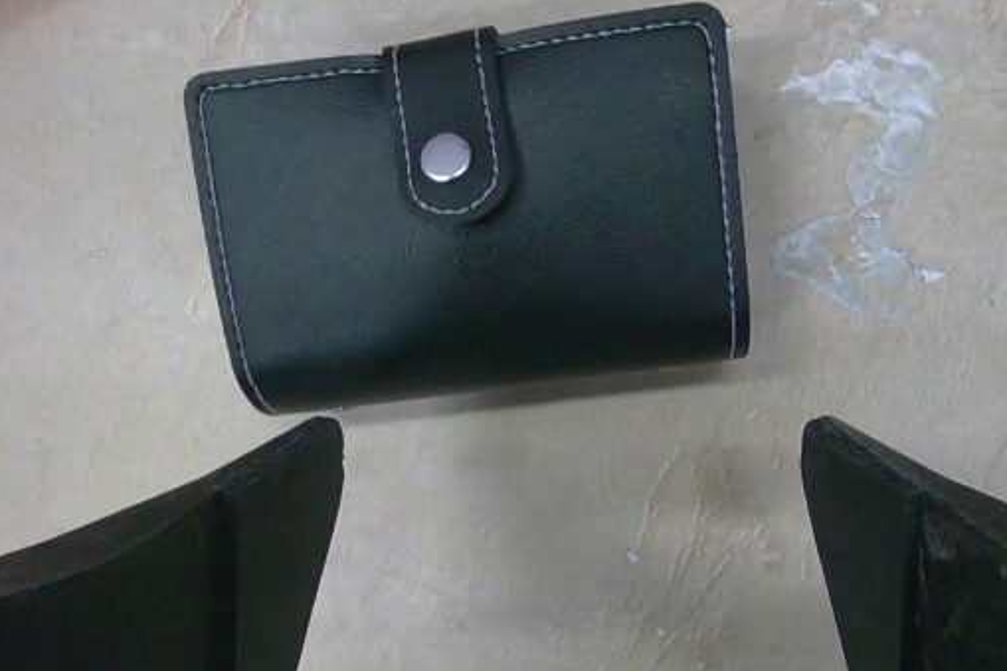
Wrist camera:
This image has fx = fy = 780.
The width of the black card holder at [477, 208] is 0.067 metres.
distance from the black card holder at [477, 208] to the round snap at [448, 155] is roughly 0.011 metres
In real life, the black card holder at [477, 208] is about 0.103 metres long.
